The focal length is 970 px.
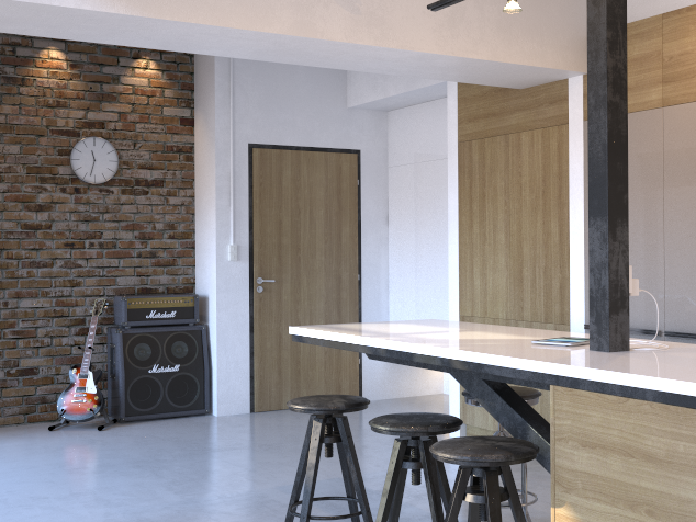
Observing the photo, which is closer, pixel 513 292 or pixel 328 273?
pixel 513 292

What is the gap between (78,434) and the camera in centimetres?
698

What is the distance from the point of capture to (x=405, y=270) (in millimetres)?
8118

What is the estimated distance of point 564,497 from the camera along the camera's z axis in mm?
2947

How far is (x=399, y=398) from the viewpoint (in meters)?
8.37

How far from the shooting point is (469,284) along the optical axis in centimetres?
639

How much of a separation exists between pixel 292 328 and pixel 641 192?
6.42 feet

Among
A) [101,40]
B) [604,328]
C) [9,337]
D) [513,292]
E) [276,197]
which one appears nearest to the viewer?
[604,328]

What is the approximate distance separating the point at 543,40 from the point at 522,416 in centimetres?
236

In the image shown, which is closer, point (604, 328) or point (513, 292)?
point (604, 328)

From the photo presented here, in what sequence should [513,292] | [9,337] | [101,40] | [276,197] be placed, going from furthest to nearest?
[276,197] → [9,337] → [513,292] → [101,40]

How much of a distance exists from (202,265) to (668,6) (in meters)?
4.27

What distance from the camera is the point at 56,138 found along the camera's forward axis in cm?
752

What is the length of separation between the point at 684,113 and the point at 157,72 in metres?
4.54

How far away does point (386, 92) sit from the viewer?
7.59m

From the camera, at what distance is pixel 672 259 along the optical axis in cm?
482

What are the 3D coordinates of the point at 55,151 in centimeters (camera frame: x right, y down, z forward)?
(-219, -82, 752)

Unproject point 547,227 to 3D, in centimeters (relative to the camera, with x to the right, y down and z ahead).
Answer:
(118, -20, 568)

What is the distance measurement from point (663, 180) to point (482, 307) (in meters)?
1.73

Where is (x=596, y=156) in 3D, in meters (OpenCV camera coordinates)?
(0.86, -0.36, 3.30)

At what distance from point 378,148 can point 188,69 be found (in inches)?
66.3

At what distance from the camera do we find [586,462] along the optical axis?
113 inches

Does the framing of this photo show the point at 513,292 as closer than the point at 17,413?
Yes
